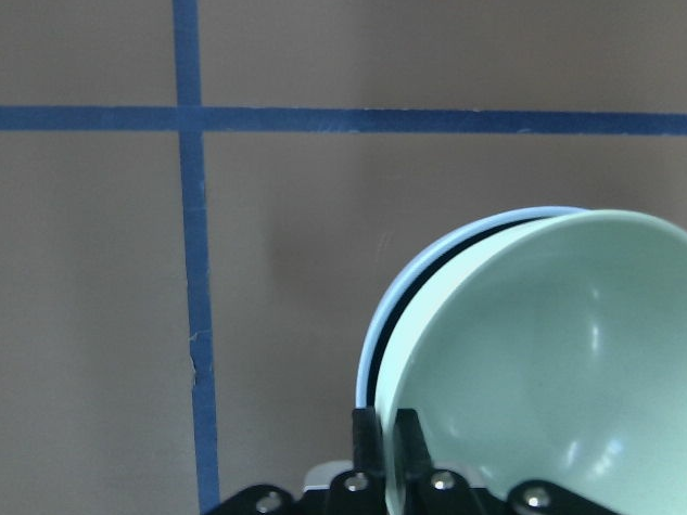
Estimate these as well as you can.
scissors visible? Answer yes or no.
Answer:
no
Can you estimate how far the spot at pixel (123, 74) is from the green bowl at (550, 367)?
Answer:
about 20.6 centimeters
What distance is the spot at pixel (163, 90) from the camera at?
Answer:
about 21.0 centimeters
